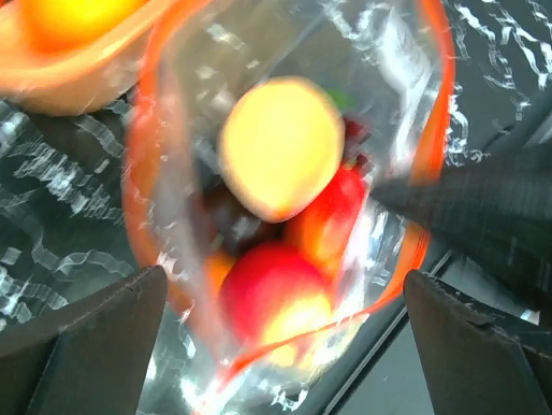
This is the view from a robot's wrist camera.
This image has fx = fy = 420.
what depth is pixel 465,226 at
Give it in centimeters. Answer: Close to 15.3 centimeters.
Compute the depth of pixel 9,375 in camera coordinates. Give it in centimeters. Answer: 6.8 centimeters from the camera.
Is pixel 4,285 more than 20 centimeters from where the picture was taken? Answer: yes
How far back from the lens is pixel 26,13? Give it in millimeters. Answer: Depth: 237 millimeters.
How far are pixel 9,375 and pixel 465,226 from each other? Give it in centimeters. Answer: 14.4 centimeters
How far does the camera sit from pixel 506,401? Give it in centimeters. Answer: Depth: 7.5 centimeters.
